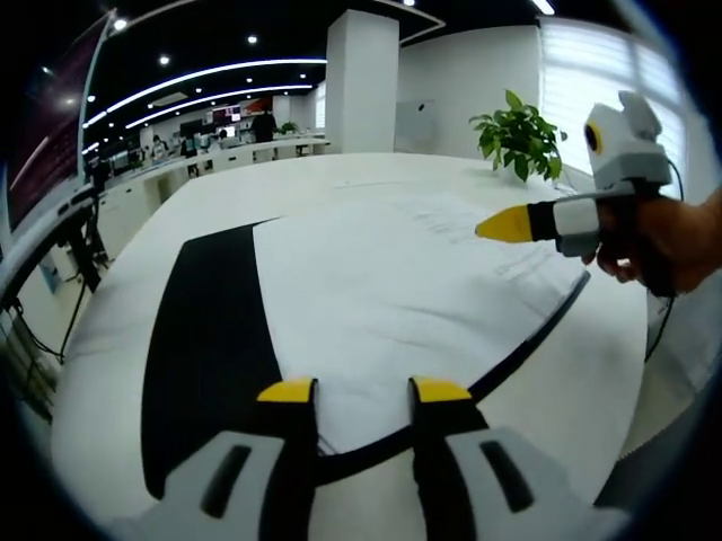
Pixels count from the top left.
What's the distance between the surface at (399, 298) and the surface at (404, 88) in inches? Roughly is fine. 164
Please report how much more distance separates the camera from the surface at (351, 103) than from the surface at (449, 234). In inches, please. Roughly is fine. 78
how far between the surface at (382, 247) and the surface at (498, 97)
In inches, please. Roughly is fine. 116
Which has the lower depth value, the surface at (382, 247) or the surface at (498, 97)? surface at (382, 247)
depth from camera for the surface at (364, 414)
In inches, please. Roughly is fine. 4
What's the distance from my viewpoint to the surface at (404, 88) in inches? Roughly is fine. 118
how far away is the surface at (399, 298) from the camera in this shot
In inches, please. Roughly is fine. 7
